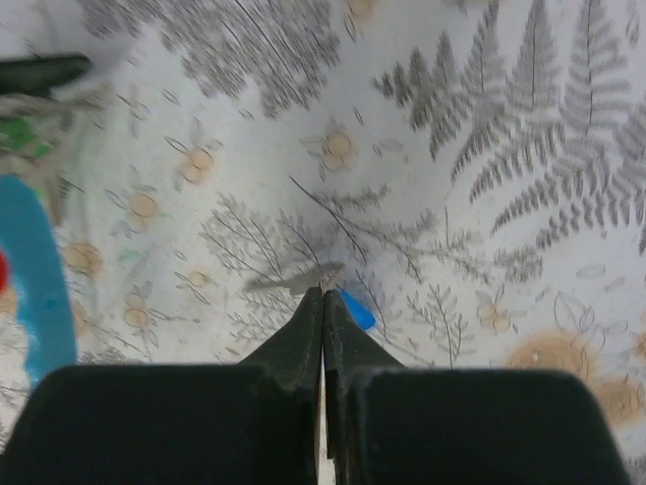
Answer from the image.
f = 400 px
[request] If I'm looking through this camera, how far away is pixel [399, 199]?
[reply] Depth: 17.4 centimetres.
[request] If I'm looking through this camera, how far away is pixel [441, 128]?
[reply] Depth: 16.4 centimetres.
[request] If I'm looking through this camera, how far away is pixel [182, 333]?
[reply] Depth: 20.5 centimetres.
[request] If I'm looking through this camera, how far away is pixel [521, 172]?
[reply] Depth: 16.7 centimetres.
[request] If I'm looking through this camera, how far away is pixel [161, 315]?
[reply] Depth: 20.2 centimetres.
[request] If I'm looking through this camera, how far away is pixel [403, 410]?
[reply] Depth: 3.2 centimetres.
